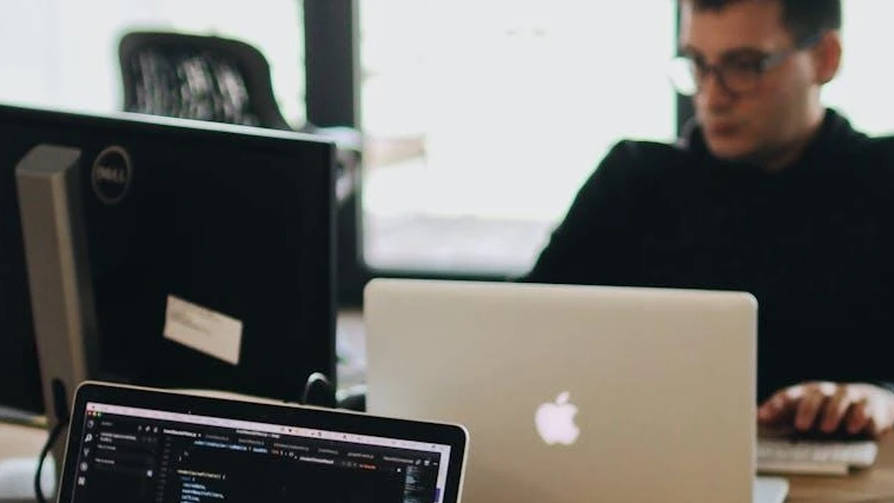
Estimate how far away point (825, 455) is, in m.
2.588
